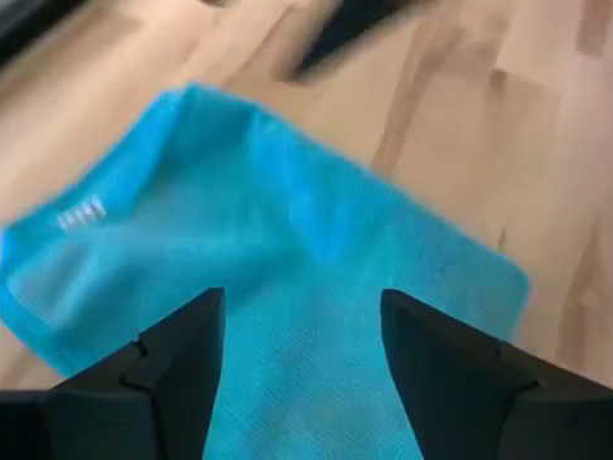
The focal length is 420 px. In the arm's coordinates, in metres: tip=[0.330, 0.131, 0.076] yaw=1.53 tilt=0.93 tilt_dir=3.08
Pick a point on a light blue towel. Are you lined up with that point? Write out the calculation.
Light blue towel: pixel (217, 203)
Where the gripper would land if it went straight down: (286, 375)
Error right in the picture ≈ -0.032 m
Error up in the picture ≈ 0.083 m
Picture right, in the arm's axes = (cos(yaw), sin(yaw)) = (cos(1.53), sin(1.53)) = (0.041, 0.999)
Picture up, in the arm's axes = (-sin(yaw), cos(yaw)) = (-0.999, 0.041)
Move = error right · picture right + error up · picture up = -0.032 · (0.041, 0.999) + 0.083 · (-0.999, 0.041) = (-0.084, -0.029) m
Target = tip + move = (0.330, 0.131) + (-0.084, -0.029) = (0.246, 0.102) m
Distance to move = √((-0.084)² + (-0.029)²) = 0.089 m
Lined up (within 0.02 m)? 0.089 ≥ 0.02, so no
